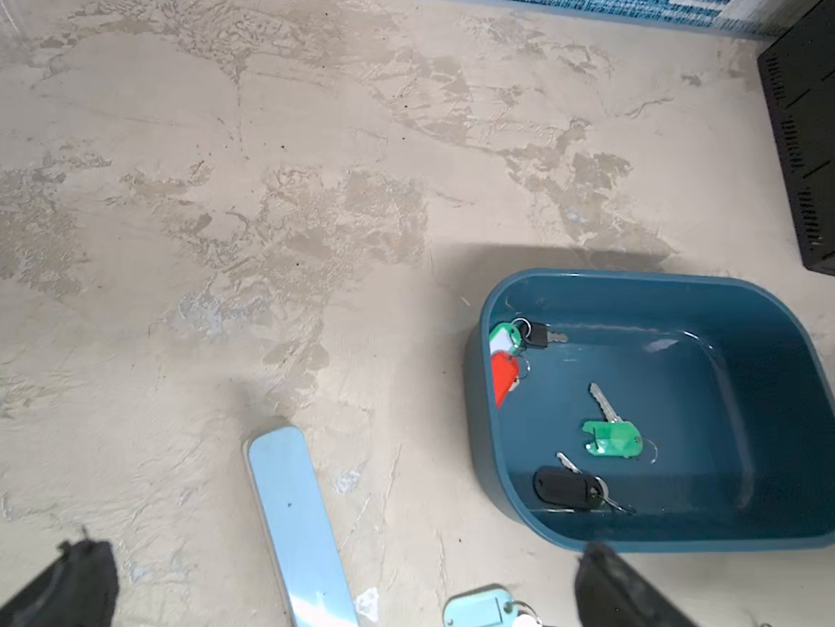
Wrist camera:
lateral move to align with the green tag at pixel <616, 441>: 20.0 centimeters to the right.
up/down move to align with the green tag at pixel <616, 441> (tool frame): 16.3 centimeters down.
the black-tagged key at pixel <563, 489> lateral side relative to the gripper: Right.
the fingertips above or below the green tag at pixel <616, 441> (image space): Below.
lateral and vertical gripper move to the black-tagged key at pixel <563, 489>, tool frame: 15.4 centimeters to the right and 18.0 centimeters down.
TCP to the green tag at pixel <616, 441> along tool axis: 20.7 centimeters.
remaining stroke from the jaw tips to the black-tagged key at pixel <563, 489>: 18.1 centimeters.
